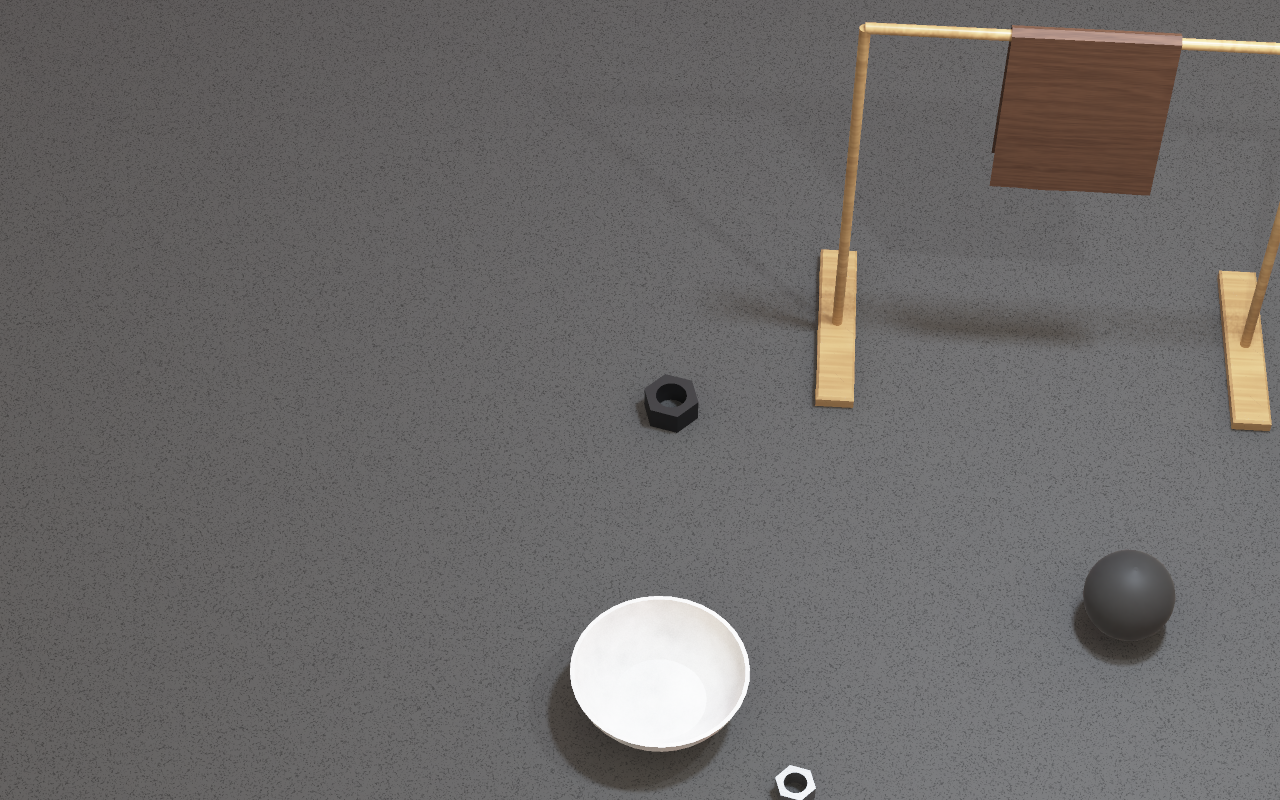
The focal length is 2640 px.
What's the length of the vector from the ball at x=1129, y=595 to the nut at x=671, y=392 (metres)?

0.40m.

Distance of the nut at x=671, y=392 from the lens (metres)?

2.08m.

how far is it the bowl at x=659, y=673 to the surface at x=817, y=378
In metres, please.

0.30m.

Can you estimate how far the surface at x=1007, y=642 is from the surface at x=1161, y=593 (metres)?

0.12m.

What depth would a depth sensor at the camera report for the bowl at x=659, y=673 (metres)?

1.92m.

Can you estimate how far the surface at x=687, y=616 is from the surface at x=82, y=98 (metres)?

0.77m.

